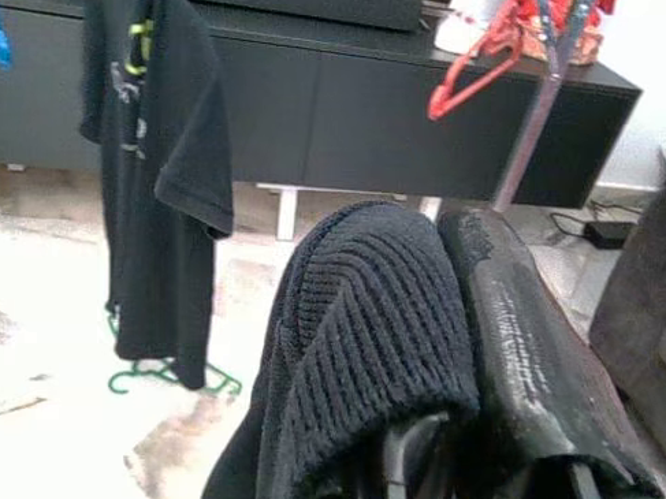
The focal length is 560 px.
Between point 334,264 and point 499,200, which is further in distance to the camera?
point 499,200

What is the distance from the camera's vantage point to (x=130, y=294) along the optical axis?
0.82 metres

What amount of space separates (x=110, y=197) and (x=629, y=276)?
0.97m

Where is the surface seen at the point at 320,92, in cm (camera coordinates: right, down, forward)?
(-2.4, -32.5, 116.4)

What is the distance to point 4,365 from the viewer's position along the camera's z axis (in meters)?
1.04

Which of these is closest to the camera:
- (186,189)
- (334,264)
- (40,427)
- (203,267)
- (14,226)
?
(334,264)

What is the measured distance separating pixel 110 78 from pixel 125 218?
0.18 metres

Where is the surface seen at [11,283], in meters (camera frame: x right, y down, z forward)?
(-0.680, 0.073, 1.207)

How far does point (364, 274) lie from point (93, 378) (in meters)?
1.10

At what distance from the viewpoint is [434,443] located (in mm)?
69

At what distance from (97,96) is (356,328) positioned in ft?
2.78

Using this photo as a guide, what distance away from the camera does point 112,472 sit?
0.91m

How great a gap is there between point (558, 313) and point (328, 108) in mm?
1165

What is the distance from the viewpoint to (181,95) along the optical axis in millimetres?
616

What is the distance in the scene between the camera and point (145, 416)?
99.5 centimetres

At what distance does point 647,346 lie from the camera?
102.5cm

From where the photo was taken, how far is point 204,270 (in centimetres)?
75.4

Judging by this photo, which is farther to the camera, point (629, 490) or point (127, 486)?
point (127, 486)

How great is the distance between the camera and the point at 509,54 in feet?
4.24

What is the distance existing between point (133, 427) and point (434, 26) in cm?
109.4

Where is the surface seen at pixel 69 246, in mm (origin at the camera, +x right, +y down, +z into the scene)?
(-614, -6, 1326)

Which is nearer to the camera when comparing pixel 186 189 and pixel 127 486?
pixel 186 189

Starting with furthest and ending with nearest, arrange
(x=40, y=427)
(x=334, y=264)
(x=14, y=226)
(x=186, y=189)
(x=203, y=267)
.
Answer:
1. (x=14, y=226)
2. (x=40, y=427)
3. (x=203, y=267)
4. (x=186, y=189)
5. (x=334, y=264)
